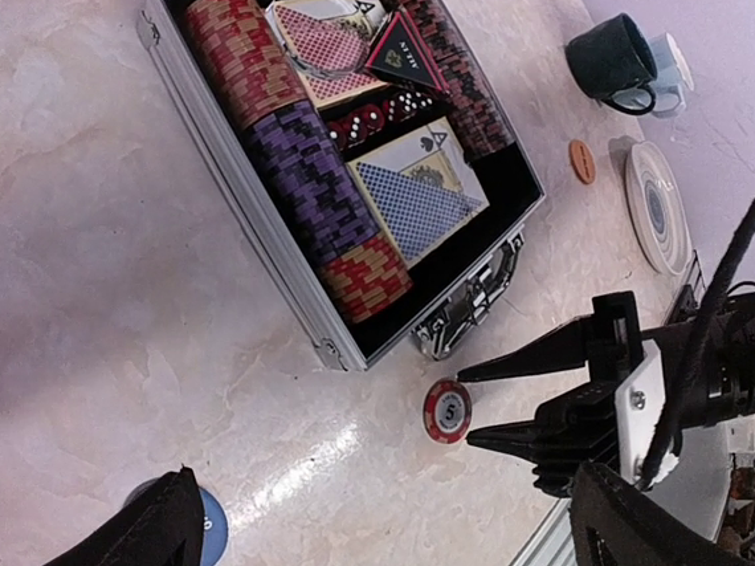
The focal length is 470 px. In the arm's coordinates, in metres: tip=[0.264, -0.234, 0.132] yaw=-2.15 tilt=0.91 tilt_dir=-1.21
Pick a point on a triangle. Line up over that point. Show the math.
Triangle: at (402, 52)
Where the gripper would land: (214, 437)
Error right in the picture ≈ 0.087 m
Error up in the picture ≈ 0.216 m
Picture right, in the arm's axes = (cos(yaw), sin(yaw)) = (cos(-2.15), sin(-2.15)) = (-0.547, -0.837)
Picture up, in the arm's axes = (-sin(yaw), cos(yaw)) = (0.837, -0.547)
Move = error right × picture right + error up × picture up = 0.087 × (-0.547, -0.837) + 0.216 × (0.837, -0.547) = (0.133, -0.191) m
Goal = tip + move = (0.264, -0.234) + (0.133, -0.191) = (0.397, -0.425) m
Distance to move = √(0.133² + (-0.191)²) = 0.233 m
Lined up before the move (within 0.02 m)? 0.233 ≥ 0.02, so no
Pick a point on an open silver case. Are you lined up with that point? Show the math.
Open silver case: at (248, 200)
Where the gripper would land: (214, 437)
Error right in the picture ≈ 0.005 m
Error up in the picture ≈ 0.105 m
Picture right, in the arm's axes = (cos(yaw), sin(yaw)) = (cos(-2.15), sin(-2.15)) = (-0.547, -0.837)
Picture up, in the arm's axes = (-sin(yaw), cos(yaw)) = (0.837, -0.547)
Move = error right × picture right + error up × picture up = 0.005 × (-0.547, -0.837) + 0.105 × (0.837, -0.547) = (0.085, -0.062) m
Goal = tip + move = (0.264, -0.234) + (0.085, -0.062) = (0.349, -0.296) m
Distance to move = √(0.085² + (-0.062)²) = 0.105 m
Lined up (within 0.02 m)? 0.105 ≥ 0.02, so no
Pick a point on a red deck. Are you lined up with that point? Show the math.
Red deck: at (318, 43)
Where the gripper would land: (214, 437)
Error right in the picture ≈ 0.030 m
Error up in the picture ≈ 0.197 m
Picture right, in the arm's axes = (cos(yaw), sin(yaw)) = (cos(-2.15), sin(-2.15)) = (-0.547, -0.837)
Picture up, in the arm's axes = (-sin(yaw), cos(yaw)) = (0.837, -0.547)
Move = error right × picture right + error up × picture up = 0.030 × (-0.547, -0.837) + 0.197 × (0.837, -0.547) = (0.148, -0.133) m
Goal = tip + move = (0.264, -0.234) + (0.148, -0.133) = (0.412, -0.367) m
Distance to move = √(0.148² + (-0.133)²) = 0.199 m
Lined up (within 0.02 m)? 0.199 ≥ 0.02, so no
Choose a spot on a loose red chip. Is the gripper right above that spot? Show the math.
Loose red chip: at (445, 411)
Where the gripper would land: (214, 437)
Error right in the picture ≈ 0.142 m
Error up in the picture ≈ 0.007 m
Picture right, in the arm's axes = (cos(yaw), sin(yaw)) = (cos(-2.15), sin(-2.15)) = (-0.547, -0.837)
Picture up, in the arm's axes = (-sin(yaw), cos(yaw)) = (0.837, -0.547)
Move = error right × picture right + error up × picture up = 0.142 × (-0.547, -0.837) + 0.007 × (0.837, -0.547) = (-0.072, -0.123) m
Goal = tip + move = (0.264, -0.234) + (-0.072, -0.123) = (0.192, -0.357) m
Distance to move = √((-0.072)² + (-0.123)²) = 0.143 m
Lined up (within 0.02 m)? 0.143 ≥ 0.02, so no
